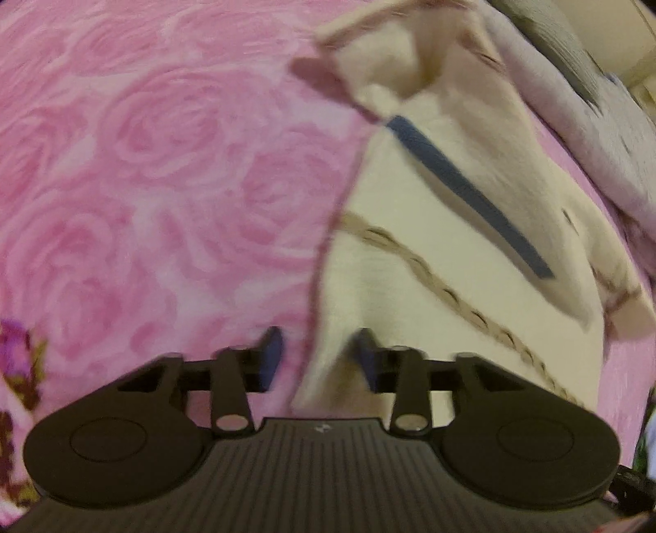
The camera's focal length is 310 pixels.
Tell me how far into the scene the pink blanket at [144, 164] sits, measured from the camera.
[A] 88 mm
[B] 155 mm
[B]
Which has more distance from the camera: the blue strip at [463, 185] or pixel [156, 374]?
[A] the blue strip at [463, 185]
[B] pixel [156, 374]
[A]
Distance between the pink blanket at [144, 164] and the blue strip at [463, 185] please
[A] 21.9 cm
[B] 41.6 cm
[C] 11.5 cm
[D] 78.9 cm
[A]
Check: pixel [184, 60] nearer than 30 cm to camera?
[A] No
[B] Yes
[B]
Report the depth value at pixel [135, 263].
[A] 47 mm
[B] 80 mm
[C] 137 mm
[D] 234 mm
[C]
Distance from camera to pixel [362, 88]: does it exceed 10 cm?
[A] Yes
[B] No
[A]
